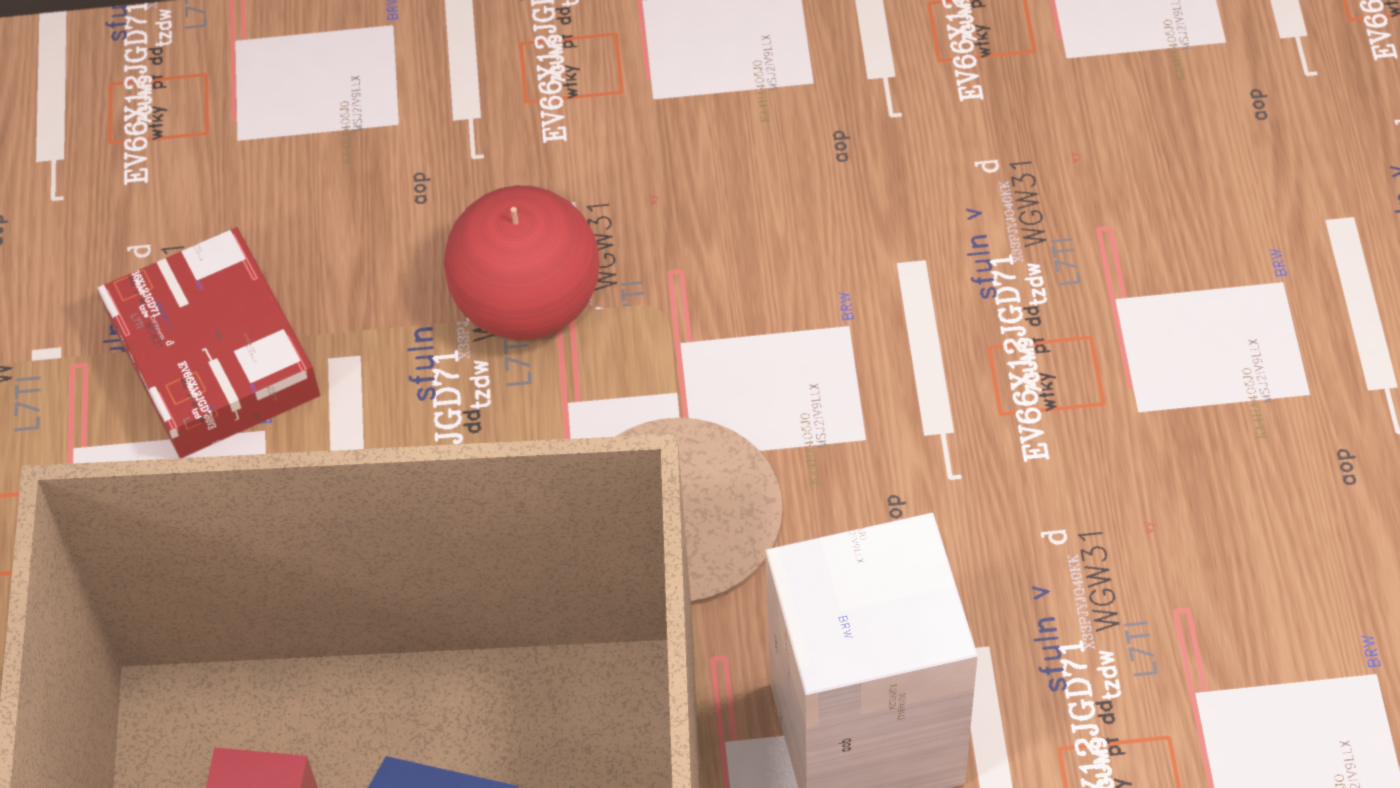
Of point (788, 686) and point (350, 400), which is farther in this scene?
point (350, 400)

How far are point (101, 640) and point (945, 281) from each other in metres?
0.427

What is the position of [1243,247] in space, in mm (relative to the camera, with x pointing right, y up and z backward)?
(258, 70, -1431)

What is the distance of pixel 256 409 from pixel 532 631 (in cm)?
17.7

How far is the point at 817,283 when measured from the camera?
4.687 feet

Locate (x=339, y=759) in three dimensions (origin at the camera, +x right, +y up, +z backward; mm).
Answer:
(-156, -158, -1305)

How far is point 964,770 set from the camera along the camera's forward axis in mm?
1279

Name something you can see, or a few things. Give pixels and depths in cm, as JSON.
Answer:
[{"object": "box", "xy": [209, 342], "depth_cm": 139.0}]

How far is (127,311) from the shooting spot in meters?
1.400

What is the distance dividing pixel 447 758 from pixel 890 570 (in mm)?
227

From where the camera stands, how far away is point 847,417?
1.390m

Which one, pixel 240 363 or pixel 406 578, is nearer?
pixel 406 578

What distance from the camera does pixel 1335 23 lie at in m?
1.498

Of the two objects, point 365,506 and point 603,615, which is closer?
point 365,506

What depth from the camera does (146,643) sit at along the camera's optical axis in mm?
1314

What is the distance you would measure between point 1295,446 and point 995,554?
14.9cm

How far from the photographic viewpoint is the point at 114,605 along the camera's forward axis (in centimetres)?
128.2

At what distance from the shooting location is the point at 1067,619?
1.332 m
